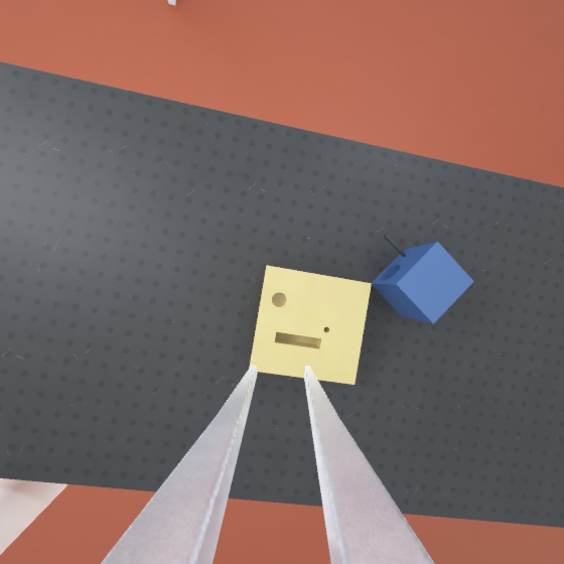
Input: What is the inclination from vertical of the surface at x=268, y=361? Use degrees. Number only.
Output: 90
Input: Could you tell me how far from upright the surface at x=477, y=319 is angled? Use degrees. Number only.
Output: 90
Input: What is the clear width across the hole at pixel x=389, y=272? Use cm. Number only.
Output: 3
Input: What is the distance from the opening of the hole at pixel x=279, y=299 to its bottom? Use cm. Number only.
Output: 1
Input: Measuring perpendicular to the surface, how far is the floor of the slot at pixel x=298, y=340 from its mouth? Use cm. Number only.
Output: 2
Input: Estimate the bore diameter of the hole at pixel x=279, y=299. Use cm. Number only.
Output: 2
